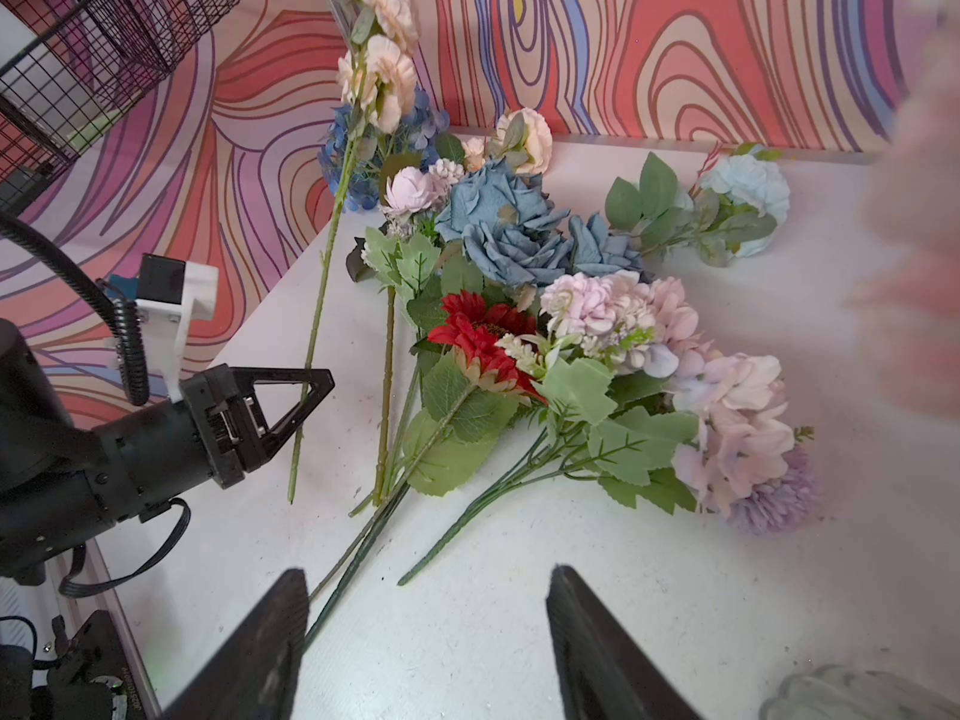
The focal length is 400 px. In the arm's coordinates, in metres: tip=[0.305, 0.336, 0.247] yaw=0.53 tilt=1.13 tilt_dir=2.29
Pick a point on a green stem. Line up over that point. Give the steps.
Green stem: at (375, 526)
Going straight down, the gripper lands at: (551, 640)
Error right in the image ≈ -0.127 m
Error up in the image ≈ 0.078 m
Image right, in the arm's axes = (cos(yaw), sin(yaw)) = (cos(0.53), sin(0.53)) = (0.863, 0.506)
Image up, in the arm's axes = (-sin(yaw), cos(yaw)) = (-0.506, 0.863)
Move = error right × image right + error up × image up = -0.127 × (0.863, 0.506) + 0.078 × (-0.506, 0.863) = (-0.149, 0.003) m
New position = tip + move = (0.305, 0.336) + (-0.149, 0.003) = (0.156, 0.339) m
Length of the move = √((-0.149)² + 0.003²) = 0.149 m
Lined up before the move (within 0.02 m)? 0.149 ≥ 0.02, so no
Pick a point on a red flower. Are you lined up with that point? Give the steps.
Red flower: at (476, 326)
Going straight down, the gripper lands at: (551, 640)
Error right in the image ≈ 0.000 m
Error up in the image ≈ 0.150 m
Image right, in the arm's axes = (cos(yaw), sin(yaw)) = (cos(0.53), sin(0.53)) = (0.863, 0.506)
Image up, in the arm's axes = (-sin(yaw), cos(yaw)) = (-0.506, 0.863)
Move = error right × image right + error up × image up = 0.000 × (0.863, 0.506) + 0.150 × (-0.506, 0.863) = (-0.076, 0.129) m
New position = tip + move = (0.305, 0.336) + (-0.076, 0.129) = (0.229, 0.465) m
Length of the move = √((-0.076)² + 0.129²) = 0.150 m
Lined up (within 0.02 m)? 0.150 ≥ 0.02, so no
